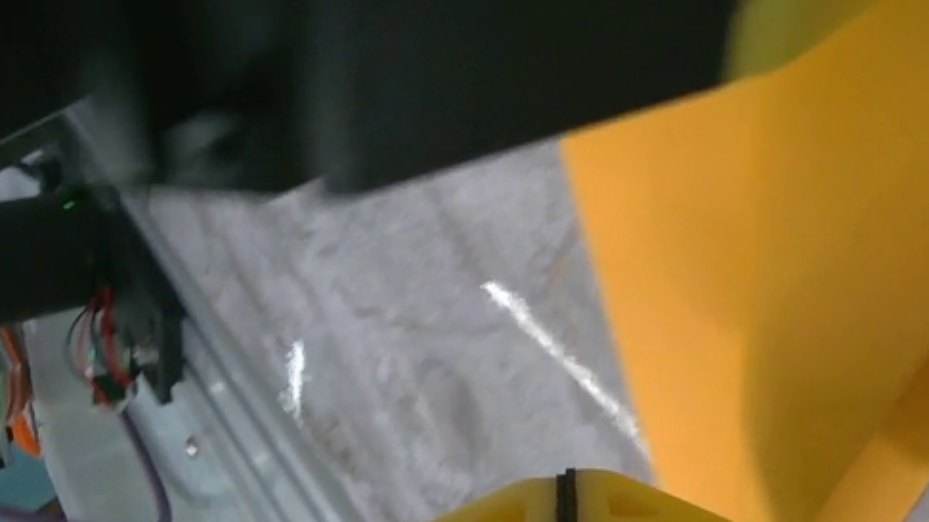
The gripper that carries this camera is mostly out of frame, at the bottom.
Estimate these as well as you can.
Prompt: Tell me the sideways distance I'd have to cover to line up with the paper located at 845,228. Use m. Digits only. Positive means right.
Response: 0.037

Prompt: you need to point at the paper located at 845,228 - up or down in your camera picture?
Response: up

Prompt: Say how far the tool tip is from the rail located at 234,423. Use m. Digits only.
Response: 0.268

Prompt: How far forward is the paper located at 845,228, measured from the fingertips along where the gripper points? Use m. Digits only.
Response: 0.020

